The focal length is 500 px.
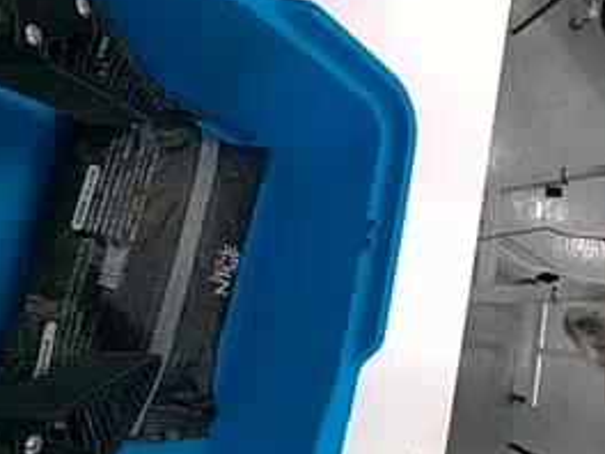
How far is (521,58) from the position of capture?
214.9 cm

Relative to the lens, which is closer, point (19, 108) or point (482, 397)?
point (19, 108)

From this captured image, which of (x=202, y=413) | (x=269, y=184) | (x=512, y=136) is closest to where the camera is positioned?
(x=202, y=413)

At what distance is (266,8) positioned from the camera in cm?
18.2

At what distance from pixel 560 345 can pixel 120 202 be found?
235.0 cm

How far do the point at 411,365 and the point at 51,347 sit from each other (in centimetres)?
23.1

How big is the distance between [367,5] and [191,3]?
0.185m

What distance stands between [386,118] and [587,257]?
2771mm

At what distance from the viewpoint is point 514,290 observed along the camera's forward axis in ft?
3.402

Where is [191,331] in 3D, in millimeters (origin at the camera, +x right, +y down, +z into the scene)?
(-49, 46, 223)

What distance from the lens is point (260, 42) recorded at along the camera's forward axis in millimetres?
193

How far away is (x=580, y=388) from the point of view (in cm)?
233.8

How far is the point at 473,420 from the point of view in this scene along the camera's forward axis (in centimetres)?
172.2

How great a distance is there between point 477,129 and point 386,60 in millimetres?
121

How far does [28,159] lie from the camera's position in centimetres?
19.0

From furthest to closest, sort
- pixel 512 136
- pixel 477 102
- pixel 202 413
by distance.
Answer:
pixel 512 136
pixel 477 102
pixel 202 413

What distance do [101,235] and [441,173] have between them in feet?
0.845

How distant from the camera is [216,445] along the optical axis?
0.222 meters

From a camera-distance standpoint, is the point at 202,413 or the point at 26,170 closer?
the point at 26,170

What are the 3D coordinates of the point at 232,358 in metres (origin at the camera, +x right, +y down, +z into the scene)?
(-0.032, 0.062, 0.234)

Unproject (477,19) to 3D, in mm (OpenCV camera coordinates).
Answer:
(151, -178, 421)

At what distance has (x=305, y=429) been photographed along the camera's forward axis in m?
0.195
